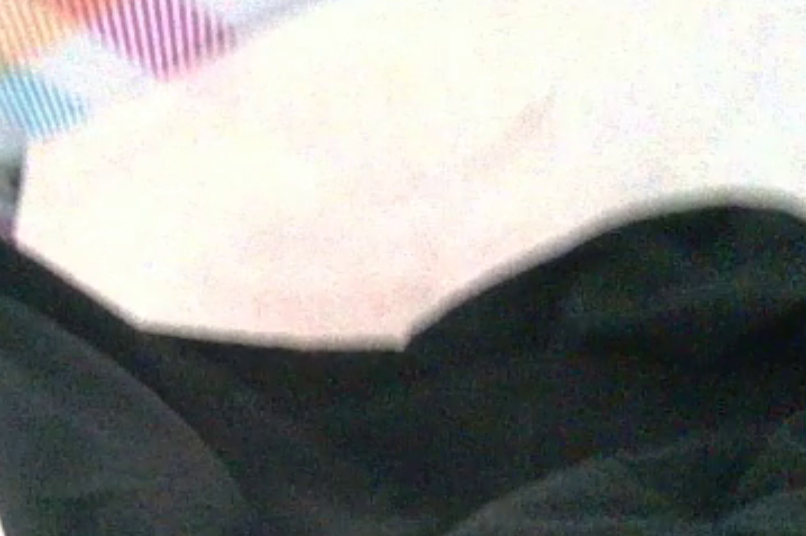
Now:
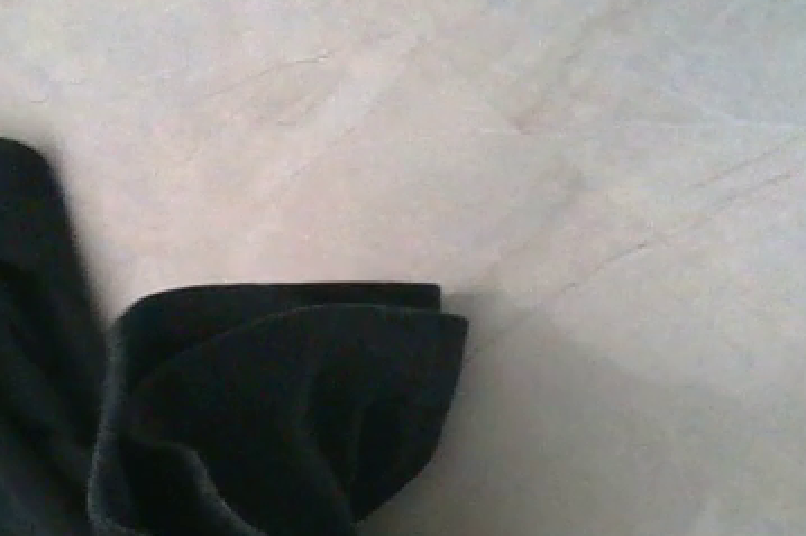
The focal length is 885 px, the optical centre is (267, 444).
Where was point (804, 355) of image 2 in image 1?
out of view
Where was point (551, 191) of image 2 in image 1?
out of view
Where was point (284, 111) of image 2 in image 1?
out of view
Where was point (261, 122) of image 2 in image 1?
out of view
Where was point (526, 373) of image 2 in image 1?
out of view
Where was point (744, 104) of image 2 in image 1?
out of view
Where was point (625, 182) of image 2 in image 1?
out of view
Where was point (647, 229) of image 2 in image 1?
out of view
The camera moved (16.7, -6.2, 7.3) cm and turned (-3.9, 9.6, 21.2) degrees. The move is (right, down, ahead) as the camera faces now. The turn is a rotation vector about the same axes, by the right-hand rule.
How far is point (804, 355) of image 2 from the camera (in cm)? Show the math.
Match in image 1: out of view, so can't triangulate
Estimated depth ≈ 19.7 cm
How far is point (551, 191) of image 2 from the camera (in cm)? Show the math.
Match in image 1: out of view, so can't triangulate
Estimated depth ≈ 22.4 cm
